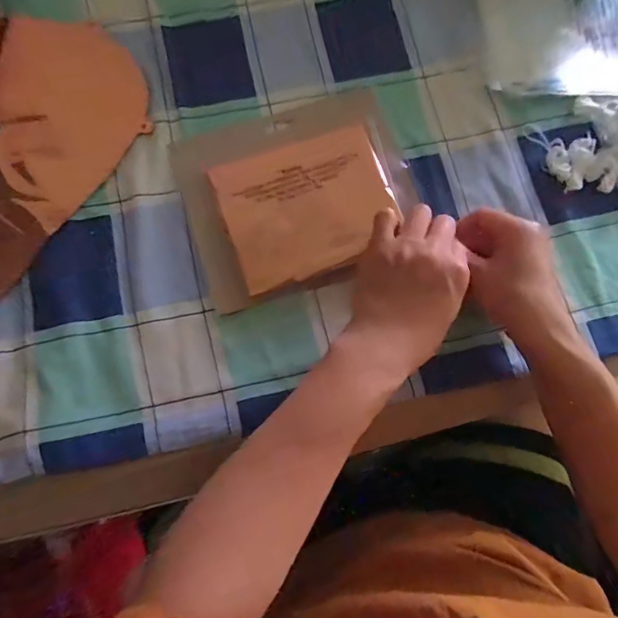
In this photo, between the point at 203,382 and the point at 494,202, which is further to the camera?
the point at 494,202

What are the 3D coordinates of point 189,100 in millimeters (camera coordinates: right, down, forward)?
(-109, -190, 421)

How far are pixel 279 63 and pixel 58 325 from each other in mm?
304

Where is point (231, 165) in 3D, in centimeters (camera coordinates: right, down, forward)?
(-6.8, -12.6, 40.4)

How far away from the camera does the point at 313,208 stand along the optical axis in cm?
38.7

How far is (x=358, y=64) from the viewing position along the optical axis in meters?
0.435

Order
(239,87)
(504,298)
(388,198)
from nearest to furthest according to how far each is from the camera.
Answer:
(504,298) → (388,198) → (239,87)

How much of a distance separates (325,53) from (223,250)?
0.218 metres

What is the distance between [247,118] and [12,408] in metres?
0.305

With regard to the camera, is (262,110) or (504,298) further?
(262,110)

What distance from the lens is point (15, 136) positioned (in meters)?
0.387

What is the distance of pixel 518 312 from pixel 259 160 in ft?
0.816

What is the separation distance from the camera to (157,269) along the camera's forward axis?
38.4 centimetres

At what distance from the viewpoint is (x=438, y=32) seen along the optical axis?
0.433m

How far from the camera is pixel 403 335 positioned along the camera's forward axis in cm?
30.0

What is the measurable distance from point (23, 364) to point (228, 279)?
168 mm

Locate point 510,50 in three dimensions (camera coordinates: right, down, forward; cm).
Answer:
(19.2, -24.7, 43.4)

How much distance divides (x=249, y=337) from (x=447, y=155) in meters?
0.241

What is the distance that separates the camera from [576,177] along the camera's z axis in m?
0.399

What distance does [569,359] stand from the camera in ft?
1.036

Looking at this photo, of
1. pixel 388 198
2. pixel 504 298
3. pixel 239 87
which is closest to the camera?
pixel 504 298

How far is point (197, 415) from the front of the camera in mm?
363

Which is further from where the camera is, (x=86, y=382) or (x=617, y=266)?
(x=617, y=266)
